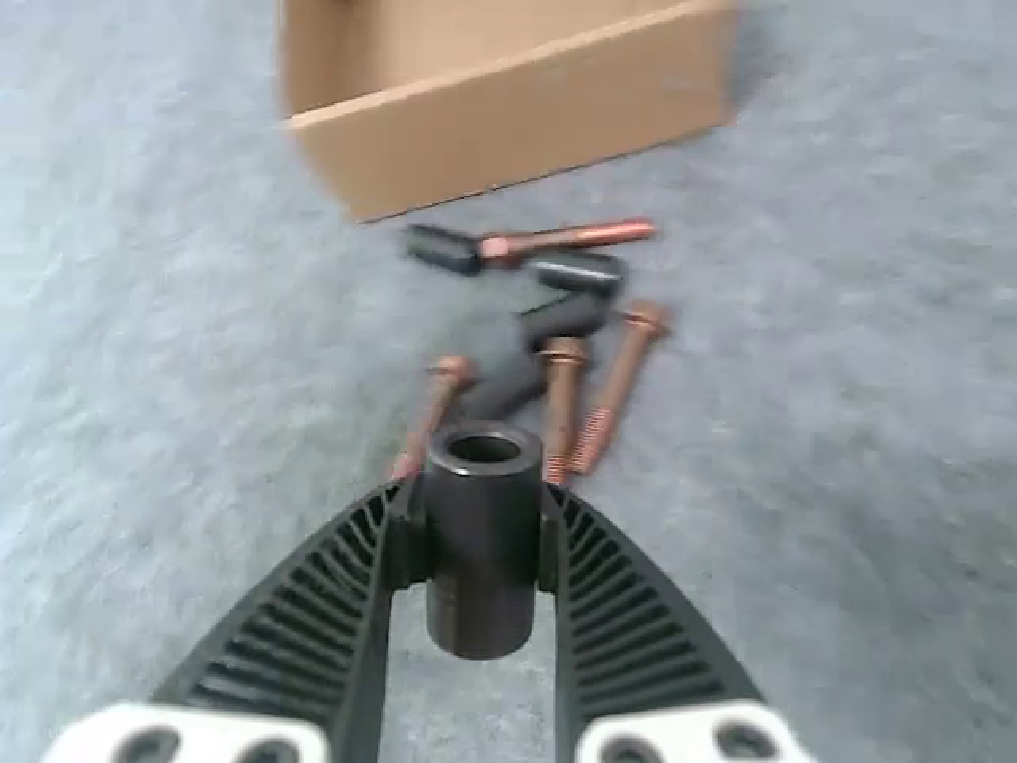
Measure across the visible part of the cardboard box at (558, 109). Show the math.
Physical size: about 19.9 cm
Edges: (288, 109), (728, 109)
Size in the image = 728 - 288 = 440 px
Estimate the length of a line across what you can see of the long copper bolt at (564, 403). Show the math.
Physical size: about 5.5 cm
Edges: (563, 337), (567, 475)
Size in the image = sqrt((567 - 563)^2 + (475 - 337)^2) = 138 px
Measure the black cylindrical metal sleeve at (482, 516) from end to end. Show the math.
Physical size: about 4.3 cm
Edges: (482, 422), (482, 658)
Size in the image = 658 - 422 = 236 px
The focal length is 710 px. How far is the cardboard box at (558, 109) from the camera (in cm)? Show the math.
Distance from the camera = focal length * physical size / size in the image = 710 * 19.9 / 440 = 32.1 cm
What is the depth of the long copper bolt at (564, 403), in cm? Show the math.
Distance from the camera = focal length * physical size / size in the image = 710 * 5.5 / 138 = 28.3 cm
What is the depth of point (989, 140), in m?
0.304
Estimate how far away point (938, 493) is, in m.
0.248
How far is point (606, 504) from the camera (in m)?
0.271
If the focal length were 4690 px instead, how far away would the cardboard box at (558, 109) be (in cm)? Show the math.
Distance from the camera = focal length * physical size / size in the image = 4690 * 19.9 / 440 = 212.1 cm
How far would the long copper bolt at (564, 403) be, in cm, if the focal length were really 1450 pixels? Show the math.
Distance from the camera = focal length * physical size / size in the image = 1450 * 5.5 / 138 = 57.8 cm
